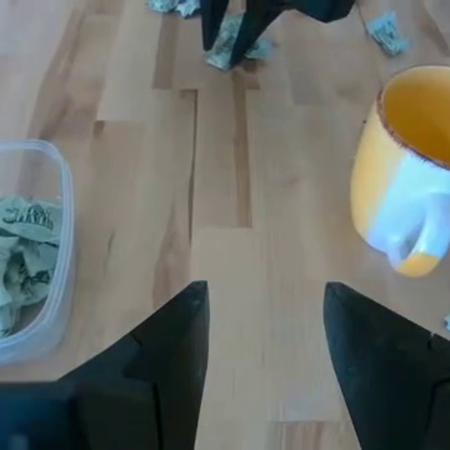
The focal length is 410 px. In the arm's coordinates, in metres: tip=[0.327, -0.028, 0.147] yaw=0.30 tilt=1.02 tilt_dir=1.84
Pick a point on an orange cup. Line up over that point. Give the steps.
Orange cup: at (448, 149)
Where the gripper would land: (238, 425)
Offset right in the image ≈ 0.138 m
Offset up in the image ≈ 0.154 m
Image right, in the arm's axes = (cos(yaw), sin(yaw)) = (cos(0.30), sin(0.30)) = (0.955, 0.296)
Image up, in the arm's axes = (-sin(yaw), cos(yaw)) = (-0.296, 0.955)
Move = offset right × image right + offset up × image up = 0.138 × (0.955, 0.296) + 0.154 × (-0.296, 0.955) = (0.086, 0.188) m
Goal = tip + move = (0.327, -0.028) + (0.086, 0.188) = (0.413, 0.160) m
Length of the move = √(0.086² + 0.188²) = 0.207 m
Lined up before the move (within 0.02 m)? 0.207 ≥ 0.02, so no
